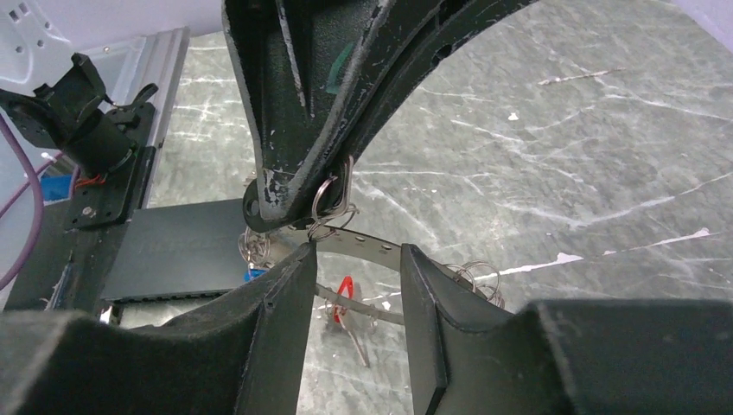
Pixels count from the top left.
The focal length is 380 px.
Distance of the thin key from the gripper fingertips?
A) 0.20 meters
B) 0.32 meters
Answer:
A
